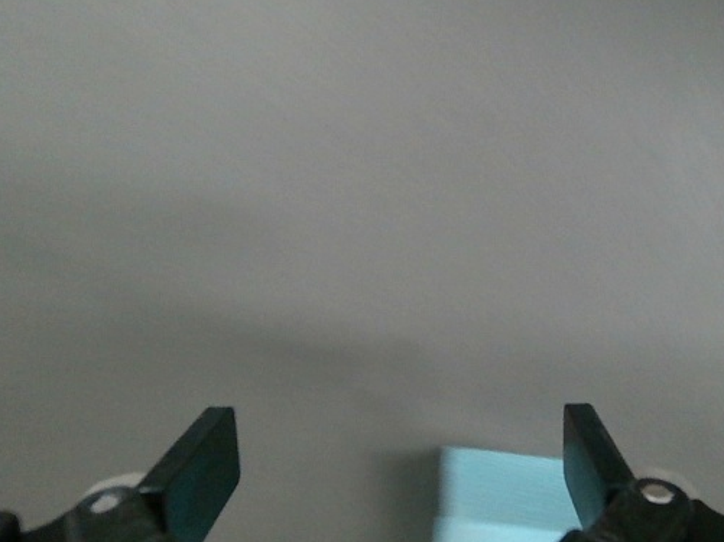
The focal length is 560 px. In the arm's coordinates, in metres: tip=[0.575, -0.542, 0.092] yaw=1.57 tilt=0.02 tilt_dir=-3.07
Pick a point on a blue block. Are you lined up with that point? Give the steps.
Blue block: pixel (503, 510)
Spot straight below the gripper: (416, 352)
Offset right in the picture: about 0.037 m
Offset up in the picture: about -0.063 m
Picture right, in the arm's axes = (cos(yaw), sin(yaw)) = (cos(1.57), sin(1.57)) = (0.001, 1.000)
Picture up, in the arm's axes = (-sin(yaw), cos(yaw)) = (-1.000, 0.001)
Move = offset right * picture right + offset up * picture up = 0.037 * (0.001, 1.000) + (-0.063) * (-1.000, 0.001) = (0.063, 0.037) m
New position = tip + move = (0.575, -0.542) + (0.063, 0.037) = (0.638, -0.505) m
Distance to move = sqrt(0.063^2 + 0.037^2) = 0.073 m
Lined up (within 0.02 m)? 0.073 >= 0.02, so no
